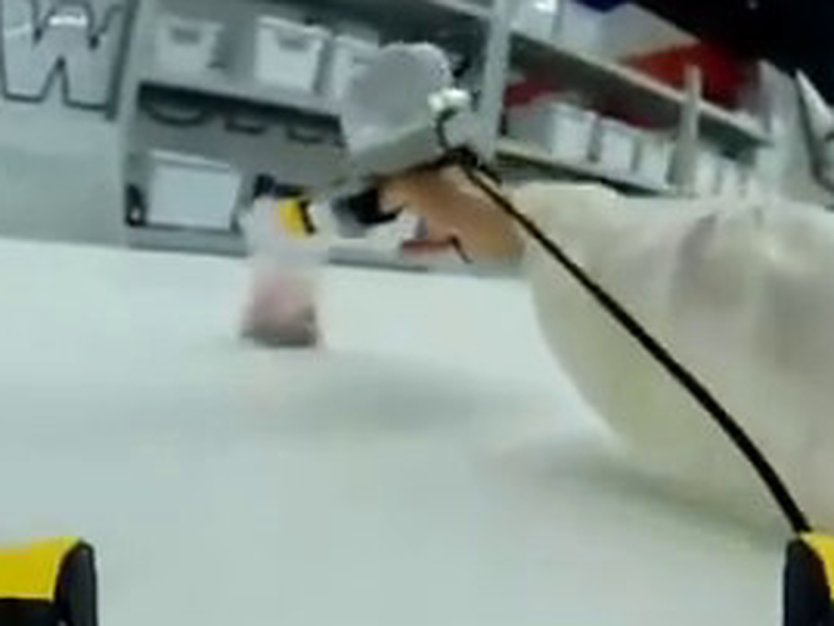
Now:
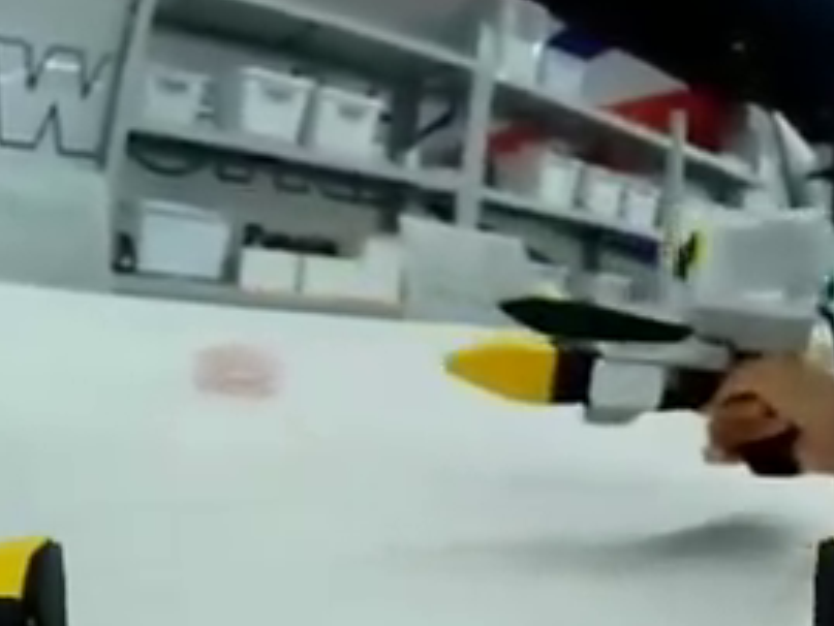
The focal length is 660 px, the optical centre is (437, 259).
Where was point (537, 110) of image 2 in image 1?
[553, 61]
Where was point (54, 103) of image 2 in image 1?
[61, 56]
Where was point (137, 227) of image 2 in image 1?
[148, 180]
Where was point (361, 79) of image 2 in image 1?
[375, 28]
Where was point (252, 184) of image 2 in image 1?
[265, 134]
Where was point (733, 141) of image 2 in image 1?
[747, 98]
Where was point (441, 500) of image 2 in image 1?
[525, 472]
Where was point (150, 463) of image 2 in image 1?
[202, 438]
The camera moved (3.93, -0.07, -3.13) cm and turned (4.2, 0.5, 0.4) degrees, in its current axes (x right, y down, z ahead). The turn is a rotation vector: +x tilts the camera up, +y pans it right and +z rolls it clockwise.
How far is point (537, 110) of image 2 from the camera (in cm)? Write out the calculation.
Match in image 1: (553, 61)
Lens distortion: too large to triangulate
Depth ≈ 338.1 cm
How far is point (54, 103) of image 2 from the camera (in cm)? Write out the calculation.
Match in image 1: (61, 56)
Lens distortion: too large to triangulate
Depth ≈ 242.0 cm
